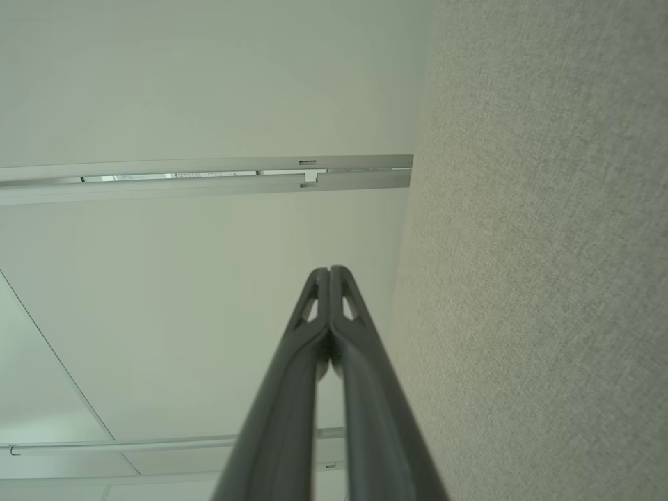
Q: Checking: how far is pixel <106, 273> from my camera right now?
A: 76.7 centimeters.
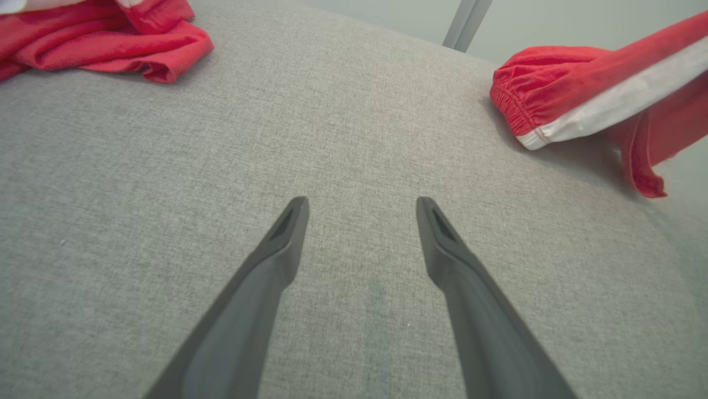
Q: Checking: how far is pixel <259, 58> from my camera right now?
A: 23.2 centimeters.
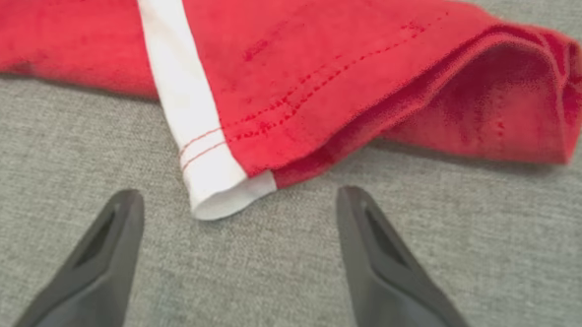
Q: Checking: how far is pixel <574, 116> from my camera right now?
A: 13.0 centimeters.
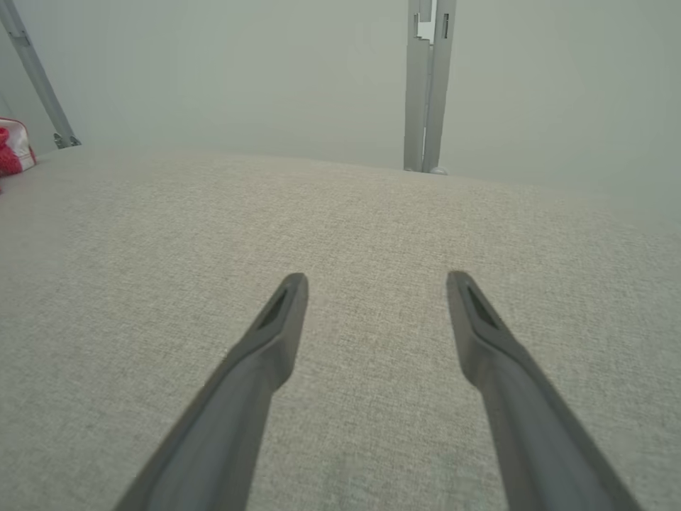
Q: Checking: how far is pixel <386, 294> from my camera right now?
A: 22.7 centimeters.
